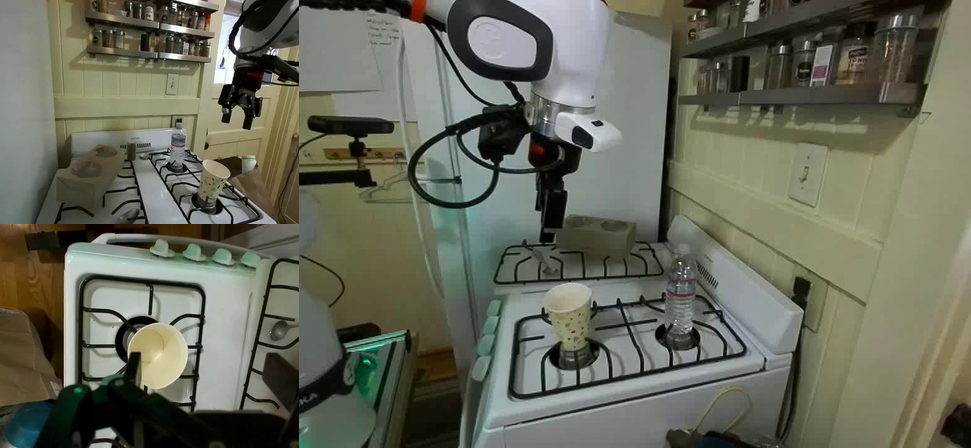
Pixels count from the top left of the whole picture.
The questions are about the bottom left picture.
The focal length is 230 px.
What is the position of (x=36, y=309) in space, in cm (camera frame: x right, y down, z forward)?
(-58.9, -14.1, 121.8)

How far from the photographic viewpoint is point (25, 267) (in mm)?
1175

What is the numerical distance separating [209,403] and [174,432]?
0.452 m

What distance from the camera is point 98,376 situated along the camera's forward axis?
440mm

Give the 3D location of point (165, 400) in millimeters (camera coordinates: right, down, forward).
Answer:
(6, 27, 93)

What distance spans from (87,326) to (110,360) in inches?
3.06

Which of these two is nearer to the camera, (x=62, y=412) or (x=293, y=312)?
(x=62, y=412)

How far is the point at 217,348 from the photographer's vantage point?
470 millimetres

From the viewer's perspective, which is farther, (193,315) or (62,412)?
(193,315)

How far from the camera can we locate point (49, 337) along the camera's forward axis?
1.247 meters

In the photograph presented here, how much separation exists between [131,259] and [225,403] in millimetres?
363

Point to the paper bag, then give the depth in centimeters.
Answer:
(4, 361), 52.6 centimeters

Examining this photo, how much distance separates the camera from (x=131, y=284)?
0.414 meters

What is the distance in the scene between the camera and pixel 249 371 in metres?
0.480

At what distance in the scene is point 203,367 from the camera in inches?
18.56

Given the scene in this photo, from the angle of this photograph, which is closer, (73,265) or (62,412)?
(62,412)

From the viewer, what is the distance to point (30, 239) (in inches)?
44.00

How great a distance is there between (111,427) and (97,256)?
1.079ft
